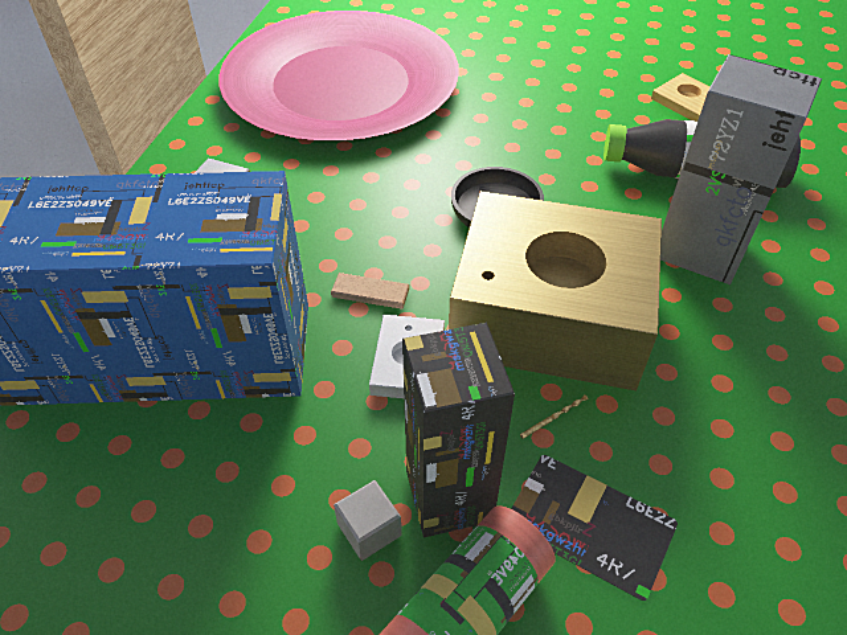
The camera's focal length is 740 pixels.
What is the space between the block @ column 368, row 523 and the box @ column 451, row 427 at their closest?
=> 12 mm
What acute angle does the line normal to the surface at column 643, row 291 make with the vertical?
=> 0 deg
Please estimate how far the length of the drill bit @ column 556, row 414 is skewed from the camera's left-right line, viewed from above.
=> 34 deg
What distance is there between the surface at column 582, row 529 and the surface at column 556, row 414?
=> 77 mm
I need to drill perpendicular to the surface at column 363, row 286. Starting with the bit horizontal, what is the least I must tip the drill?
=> 90 deg
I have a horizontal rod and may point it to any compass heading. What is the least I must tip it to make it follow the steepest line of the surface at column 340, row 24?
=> 14 deg
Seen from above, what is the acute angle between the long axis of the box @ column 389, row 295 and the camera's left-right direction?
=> 13 deg
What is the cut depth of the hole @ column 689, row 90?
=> 8 mm
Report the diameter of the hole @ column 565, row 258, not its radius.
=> 52 mm
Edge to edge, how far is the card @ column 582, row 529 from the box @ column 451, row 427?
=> 6 mm
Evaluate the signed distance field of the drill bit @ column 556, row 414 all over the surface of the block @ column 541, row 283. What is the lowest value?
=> 13 mm
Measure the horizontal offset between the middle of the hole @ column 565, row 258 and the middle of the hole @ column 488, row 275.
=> 54 mm
